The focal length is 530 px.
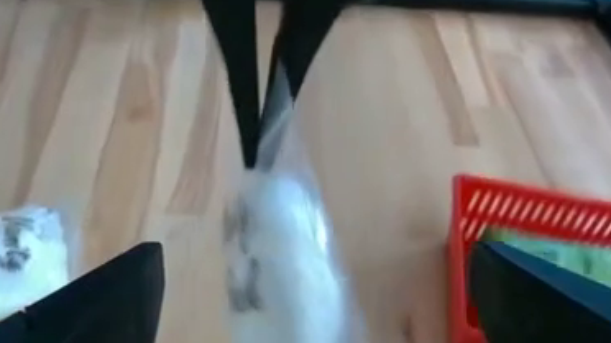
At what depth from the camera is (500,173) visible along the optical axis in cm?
43.9

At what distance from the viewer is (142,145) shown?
41.3 cm

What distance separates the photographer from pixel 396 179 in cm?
42.1

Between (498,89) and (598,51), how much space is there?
0.482ft

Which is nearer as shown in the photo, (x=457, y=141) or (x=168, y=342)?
(x=168, y=342)

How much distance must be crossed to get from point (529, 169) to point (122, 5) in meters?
0.412

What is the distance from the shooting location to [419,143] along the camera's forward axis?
450 millimetres

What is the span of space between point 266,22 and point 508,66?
0.793ft

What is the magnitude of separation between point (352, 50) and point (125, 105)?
0.222 m

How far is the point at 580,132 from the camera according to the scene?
1.586 feet

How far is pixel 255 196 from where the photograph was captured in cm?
18.8

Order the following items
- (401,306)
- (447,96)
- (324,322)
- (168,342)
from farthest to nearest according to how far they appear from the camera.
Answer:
(447,96) → (401,306) → (168,342) → (324,322)

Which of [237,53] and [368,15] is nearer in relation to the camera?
[237,53]

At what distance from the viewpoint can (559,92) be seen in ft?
1.700

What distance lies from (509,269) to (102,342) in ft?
0.220

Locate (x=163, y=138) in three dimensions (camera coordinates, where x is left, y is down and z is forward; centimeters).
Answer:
(11.3, -2.6, 42.1)

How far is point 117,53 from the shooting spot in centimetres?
48.3

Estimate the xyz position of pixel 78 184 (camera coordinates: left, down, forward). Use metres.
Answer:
(0.165, 0.009, 0.381)

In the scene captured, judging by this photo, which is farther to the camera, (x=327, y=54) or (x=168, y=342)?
(x=327, y=54)

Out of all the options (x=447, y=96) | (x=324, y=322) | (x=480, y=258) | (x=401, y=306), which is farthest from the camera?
(x=447, y=96)

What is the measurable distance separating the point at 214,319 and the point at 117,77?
0.800ft

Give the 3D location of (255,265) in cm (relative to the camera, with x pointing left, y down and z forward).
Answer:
(1.7, 3.2, 18.1)

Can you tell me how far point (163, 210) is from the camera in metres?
0.375
